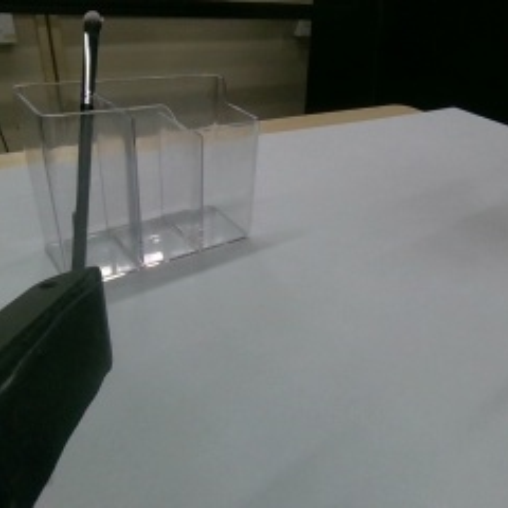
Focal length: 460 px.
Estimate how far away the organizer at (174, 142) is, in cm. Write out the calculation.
Actual size ≈ 13.0 cm
Edge pixels: (32, 184), (254, 169)
Size in the image = √((254 − 32)² + (184 − 169)²) = 223 px
Depth = focal length × actual size / size in the image = 460 × 13.0 / 223 = 26.8 cm
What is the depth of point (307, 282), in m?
0.289
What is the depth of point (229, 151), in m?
0.279
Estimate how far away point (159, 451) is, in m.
0.183
